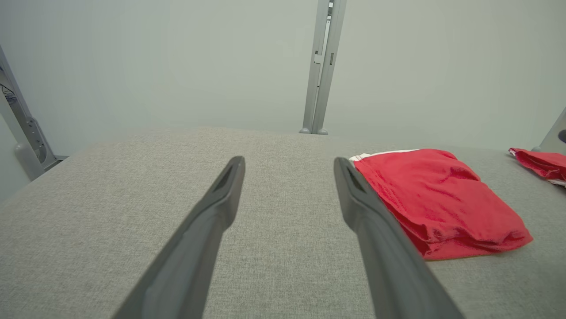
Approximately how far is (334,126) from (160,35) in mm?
636

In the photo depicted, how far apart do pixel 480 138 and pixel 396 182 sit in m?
0.846

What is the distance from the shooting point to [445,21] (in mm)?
614

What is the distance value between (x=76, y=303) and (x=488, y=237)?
1.294 feet

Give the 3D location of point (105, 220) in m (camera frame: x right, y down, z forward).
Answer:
(-0.199, 0.078, 0.233)

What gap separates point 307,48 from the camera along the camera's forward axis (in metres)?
0.661

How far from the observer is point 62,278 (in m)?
0.179

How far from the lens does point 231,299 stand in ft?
0.585

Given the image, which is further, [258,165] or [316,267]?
[258,165]

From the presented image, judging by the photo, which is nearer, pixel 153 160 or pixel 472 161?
pixel 153 160

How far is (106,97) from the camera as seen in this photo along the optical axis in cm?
72.6

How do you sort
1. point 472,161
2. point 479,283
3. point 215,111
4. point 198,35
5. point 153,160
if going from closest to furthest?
point 479,283 < point 153,160 < point 472,161 < point 198,35 < point 215,111

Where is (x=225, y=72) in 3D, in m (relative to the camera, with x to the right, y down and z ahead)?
(-0.183, -0.255, 0.693)

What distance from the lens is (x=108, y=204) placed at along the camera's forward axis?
0.254 meters

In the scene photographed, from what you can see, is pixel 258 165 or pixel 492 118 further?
pixel 492 118

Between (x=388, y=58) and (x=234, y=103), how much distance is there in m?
0.524

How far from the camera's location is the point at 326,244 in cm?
22.4

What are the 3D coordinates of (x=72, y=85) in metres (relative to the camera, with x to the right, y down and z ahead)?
(-0.720, -0.227, 0.703)

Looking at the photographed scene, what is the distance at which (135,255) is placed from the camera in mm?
202

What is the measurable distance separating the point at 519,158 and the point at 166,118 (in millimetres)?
984

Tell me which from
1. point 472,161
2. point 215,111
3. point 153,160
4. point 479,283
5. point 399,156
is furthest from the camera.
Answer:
point 215,111

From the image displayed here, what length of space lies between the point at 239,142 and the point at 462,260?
1.151 ft

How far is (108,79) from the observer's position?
69.7 centimetres
